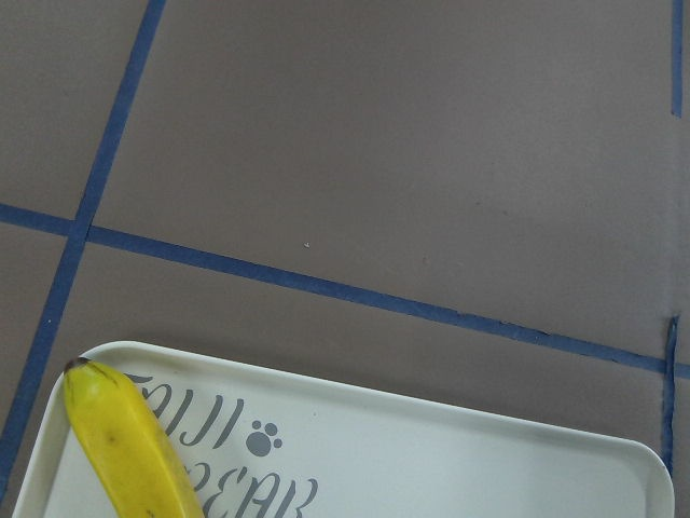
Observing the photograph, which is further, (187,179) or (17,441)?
(187,179)

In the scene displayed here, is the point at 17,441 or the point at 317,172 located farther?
the point at 317,172

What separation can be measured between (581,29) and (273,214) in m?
0.30

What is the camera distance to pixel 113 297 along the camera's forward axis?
0.28m

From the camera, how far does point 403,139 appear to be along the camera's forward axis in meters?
0.34

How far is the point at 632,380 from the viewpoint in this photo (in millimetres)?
350

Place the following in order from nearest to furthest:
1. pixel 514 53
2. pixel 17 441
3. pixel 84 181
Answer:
pixel 17 441 < pixel 84 181 < pixel 514 53

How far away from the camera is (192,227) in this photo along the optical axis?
11.80 inches

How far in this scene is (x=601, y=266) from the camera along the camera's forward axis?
1.189 feet

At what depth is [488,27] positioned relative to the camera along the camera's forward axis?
38.1cm

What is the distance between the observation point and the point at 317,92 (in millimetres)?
337

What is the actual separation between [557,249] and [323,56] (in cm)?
21.2

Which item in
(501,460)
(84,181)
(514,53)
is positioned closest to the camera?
(84,181)

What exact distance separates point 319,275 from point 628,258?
0.23 m

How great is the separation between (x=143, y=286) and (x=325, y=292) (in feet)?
0.35

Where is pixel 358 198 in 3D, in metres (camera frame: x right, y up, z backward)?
(0.008, 0.042, -0.328)

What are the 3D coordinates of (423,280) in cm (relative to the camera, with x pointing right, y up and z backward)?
(5.1, -1.2, -32.8)

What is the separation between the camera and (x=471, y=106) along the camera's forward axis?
0.36 m

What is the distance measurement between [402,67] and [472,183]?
97mm

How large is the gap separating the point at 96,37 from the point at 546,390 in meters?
0.36

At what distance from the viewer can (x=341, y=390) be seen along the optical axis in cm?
29.5

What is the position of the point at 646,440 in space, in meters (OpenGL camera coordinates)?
(0.207, -0.123, -0.343)

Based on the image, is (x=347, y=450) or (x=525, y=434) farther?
(x=525, y=434)
